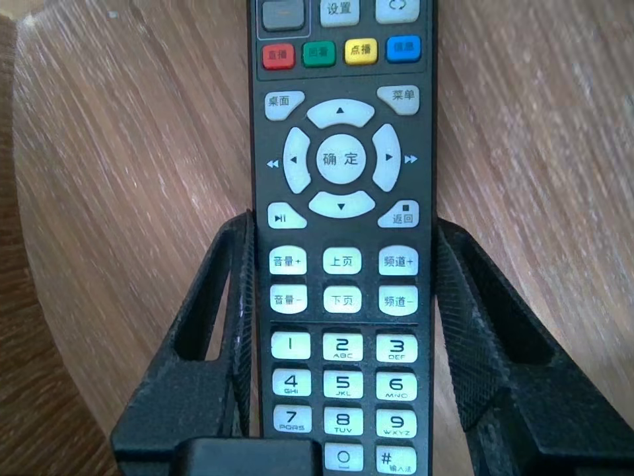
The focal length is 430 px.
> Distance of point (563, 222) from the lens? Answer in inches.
Around 5.3 in.
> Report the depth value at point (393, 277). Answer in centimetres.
I'd say 10.9 cm.
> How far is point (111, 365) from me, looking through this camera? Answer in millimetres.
Its depth is about 143 mm.
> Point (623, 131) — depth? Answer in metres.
Its depth is about 0.130 m.
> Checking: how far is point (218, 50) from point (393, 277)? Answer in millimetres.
About 85 mm, straight-line.
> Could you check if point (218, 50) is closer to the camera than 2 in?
no
